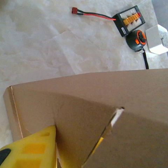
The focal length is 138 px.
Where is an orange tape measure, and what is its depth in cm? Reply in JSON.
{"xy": [137, 37], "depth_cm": 38.8}
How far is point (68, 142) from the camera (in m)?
0.080
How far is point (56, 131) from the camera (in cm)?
8.8
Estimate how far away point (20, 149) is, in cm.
6.5
